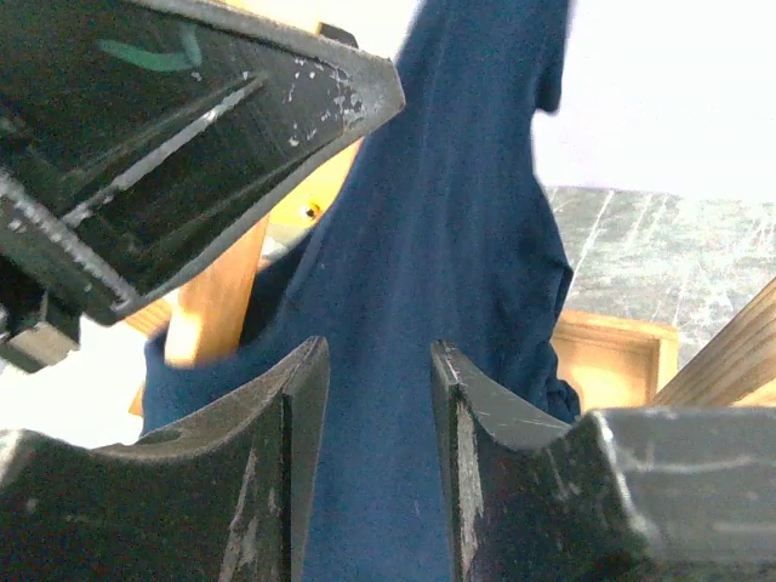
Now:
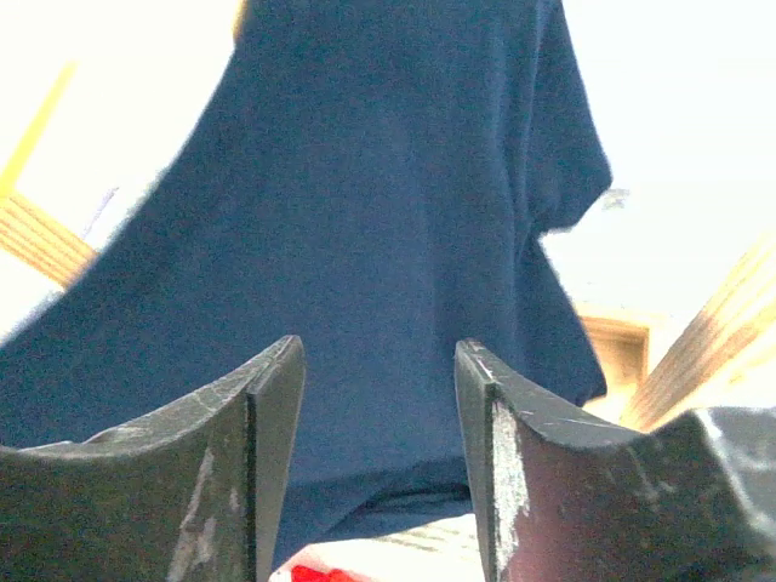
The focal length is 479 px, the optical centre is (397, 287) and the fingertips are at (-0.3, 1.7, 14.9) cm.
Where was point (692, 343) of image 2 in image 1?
[718, 359]
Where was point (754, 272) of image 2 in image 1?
out of view
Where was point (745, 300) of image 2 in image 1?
[774, 328]
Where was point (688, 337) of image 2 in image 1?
[712, 351]
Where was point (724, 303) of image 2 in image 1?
[754, 323]
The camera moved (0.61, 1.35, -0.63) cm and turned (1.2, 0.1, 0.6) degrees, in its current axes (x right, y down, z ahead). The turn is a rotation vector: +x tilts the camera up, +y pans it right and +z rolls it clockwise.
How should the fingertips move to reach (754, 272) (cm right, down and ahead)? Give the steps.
Same point in image 1: out of view, so can't triangulate
Depth by eye ≈ 20.4 cm
Right of the camera ≈ 15.5 cm
Down from the camera ≈ -0.7 cm
Offset = (right, down, depth) − fingertips = (15.5, -0.7, 20.4) − (-0.3, 1.7, 14.9) = (15.8, -2.4, 5.5) cm
Would closing now pinch that exact spot? no
